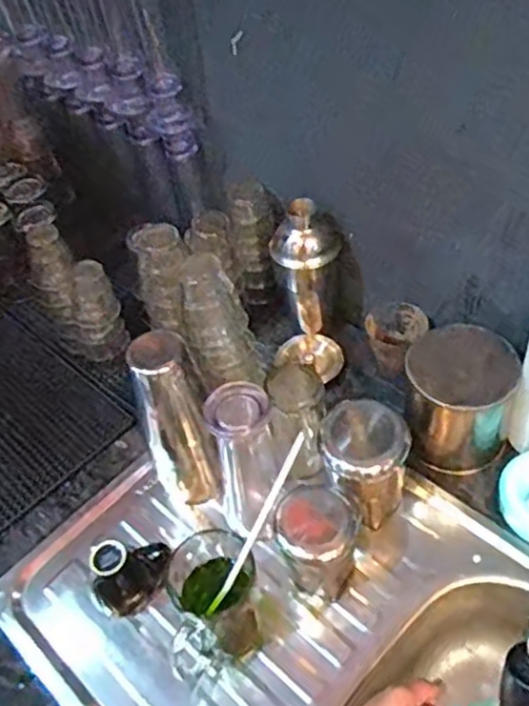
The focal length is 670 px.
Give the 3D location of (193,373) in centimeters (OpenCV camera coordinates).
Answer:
(-7.5, 2.1, 70.9)

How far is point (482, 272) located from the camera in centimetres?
71.0

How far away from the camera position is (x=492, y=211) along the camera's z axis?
66.8 centimetres

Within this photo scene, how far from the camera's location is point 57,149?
1.09 meters

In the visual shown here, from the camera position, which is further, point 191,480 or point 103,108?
point 103,108

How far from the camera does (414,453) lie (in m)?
0.77

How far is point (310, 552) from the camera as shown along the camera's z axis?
0.62 meters

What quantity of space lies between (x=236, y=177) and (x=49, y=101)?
0.36 meters

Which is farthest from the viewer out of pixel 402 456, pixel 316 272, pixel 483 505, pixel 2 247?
pixel 2 247

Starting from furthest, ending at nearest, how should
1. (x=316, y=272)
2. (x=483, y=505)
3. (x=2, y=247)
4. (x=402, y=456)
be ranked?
(x=2, y=247), (x=316, y=272), (x=483, y=505), (x=402, y=456)

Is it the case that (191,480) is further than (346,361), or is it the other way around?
(346,361)

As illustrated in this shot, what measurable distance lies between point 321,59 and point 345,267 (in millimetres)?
240

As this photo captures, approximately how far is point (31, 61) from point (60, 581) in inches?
29.42

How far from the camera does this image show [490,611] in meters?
0.70

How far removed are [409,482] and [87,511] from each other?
365mm

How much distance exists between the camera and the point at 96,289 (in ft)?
2.66

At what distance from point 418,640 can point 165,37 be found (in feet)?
2.42

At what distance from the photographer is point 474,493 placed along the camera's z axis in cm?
73.3

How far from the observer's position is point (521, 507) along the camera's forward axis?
2.213 feet

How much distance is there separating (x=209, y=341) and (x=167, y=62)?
14.86 inches

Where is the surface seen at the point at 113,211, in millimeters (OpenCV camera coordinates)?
(-247, -233, 1100)

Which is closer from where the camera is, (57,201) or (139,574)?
(139,574)

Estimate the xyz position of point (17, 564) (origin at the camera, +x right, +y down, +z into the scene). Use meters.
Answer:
(-0.261, 0.223, 0.731)
